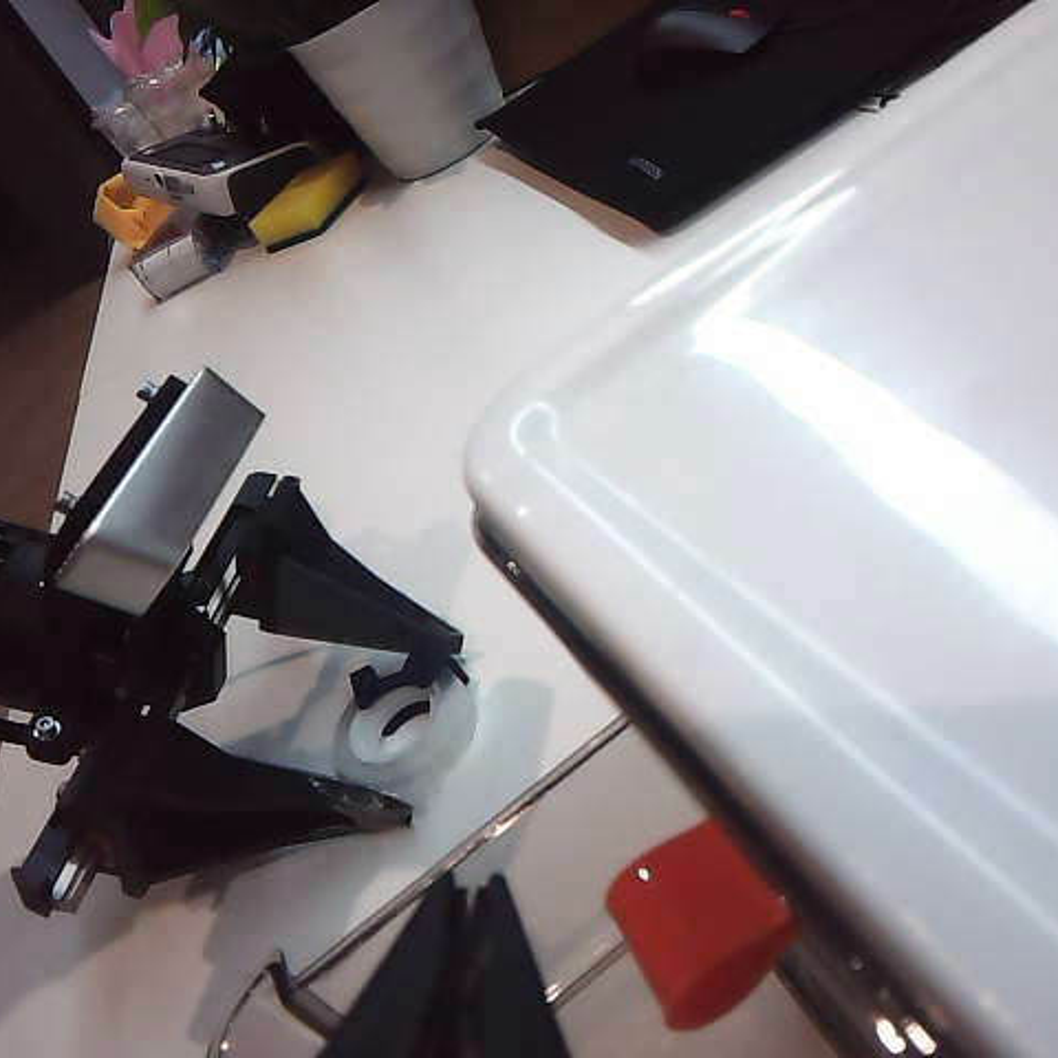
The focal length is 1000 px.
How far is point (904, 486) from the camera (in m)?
0.09
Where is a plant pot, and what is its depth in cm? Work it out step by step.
Location: (402, 67)
Opposite edges: (347, 117), (486, 44)
Size in the image = sqrt((486 - 347)^2 + (117 - 44)^2) = 157 px
True size ≈ 13.1 cm
Depth = focal length * true size / size in the image = 1000 * 13.1 / 157 = 83.4 cm
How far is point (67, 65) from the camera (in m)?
2.04
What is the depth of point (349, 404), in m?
0.58
